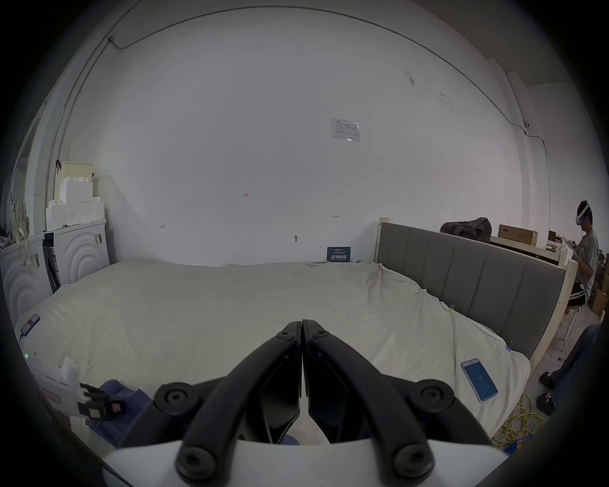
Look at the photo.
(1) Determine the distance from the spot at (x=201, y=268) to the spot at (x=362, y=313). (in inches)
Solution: ~38.1 inches.
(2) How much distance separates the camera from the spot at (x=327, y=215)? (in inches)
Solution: ~47.6 inches.
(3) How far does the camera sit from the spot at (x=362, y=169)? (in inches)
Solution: ~46.5 inches.
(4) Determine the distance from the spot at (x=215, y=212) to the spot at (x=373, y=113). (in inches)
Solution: ~54.6 inches.
